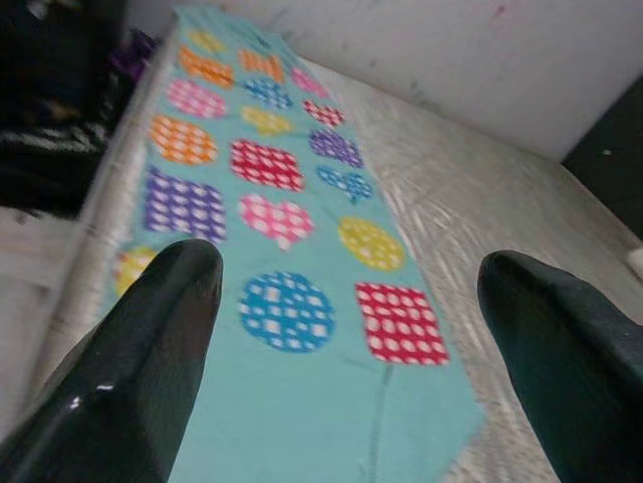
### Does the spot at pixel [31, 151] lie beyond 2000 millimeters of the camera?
nope

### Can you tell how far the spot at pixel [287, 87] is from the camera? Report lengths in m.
Its depth is about 1.044 meters.

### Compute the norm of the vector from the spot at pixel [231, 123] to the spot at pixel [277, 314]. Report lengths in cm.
45.3 centimeters or so.

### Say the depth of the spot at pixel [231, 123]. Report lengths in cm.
Close to 79.7 centimeters.

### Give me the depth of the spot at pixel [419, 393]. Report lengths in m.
I'd say 0.504 meters.

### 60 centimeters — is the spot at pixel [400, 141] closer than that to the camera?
nope

